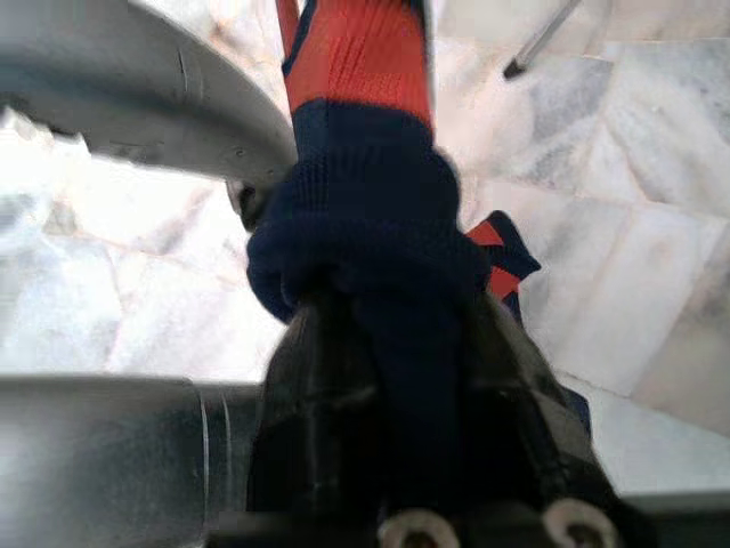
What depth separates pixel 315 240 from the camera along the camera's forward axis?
0.07m

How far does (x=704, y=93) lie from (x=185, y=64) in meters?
0.87

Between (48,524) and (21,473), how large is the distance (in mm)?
20

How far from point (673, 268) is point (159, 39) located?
76.2 cm

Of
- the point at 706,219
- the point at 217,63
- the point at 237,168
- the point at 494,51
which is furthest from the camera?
the point at 494,51

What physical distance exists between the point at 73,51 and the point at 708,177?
2.846ft

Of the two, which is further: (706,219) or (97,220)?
(97,220)

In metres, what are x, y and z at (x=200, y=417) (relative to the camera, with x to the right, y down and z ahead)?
(-0.078, 0.071, 0.213)

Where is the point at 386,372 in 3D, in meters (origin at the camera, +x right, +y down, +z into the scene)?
(0.003, 0.014, 0.061)

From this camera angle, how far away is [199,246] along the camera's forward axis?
3.073 feet

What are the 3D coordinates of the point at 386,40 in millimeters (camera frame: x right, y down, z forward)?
(4, -42, 85)

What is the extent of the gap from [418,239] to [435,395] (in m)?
0.02

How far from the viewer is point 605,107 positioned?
812mm

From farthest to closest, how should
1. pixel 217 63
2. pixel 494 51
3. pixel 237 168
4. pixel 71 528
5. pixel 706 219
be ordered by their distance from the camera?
pixel 494 51 > pixel 706 219 > pixel 237 168 > pixel 217 63 > pixel 71 528

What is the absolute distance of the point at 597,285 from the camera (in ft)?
2.40

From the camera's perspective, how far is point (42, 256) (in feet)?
3.41

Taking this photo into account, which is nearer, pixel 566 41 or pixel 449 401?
pixel 449 401

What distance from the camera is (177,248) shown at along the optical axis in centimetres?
94.9

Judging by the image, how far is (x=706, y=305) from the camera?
0.69 meters

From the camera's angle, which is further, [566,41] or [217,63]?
[566,41]

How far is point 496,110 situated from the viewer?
85.7 cm

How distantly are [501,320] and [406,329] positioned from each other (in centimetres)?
1.4

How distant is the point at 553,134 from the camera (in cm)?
81.9
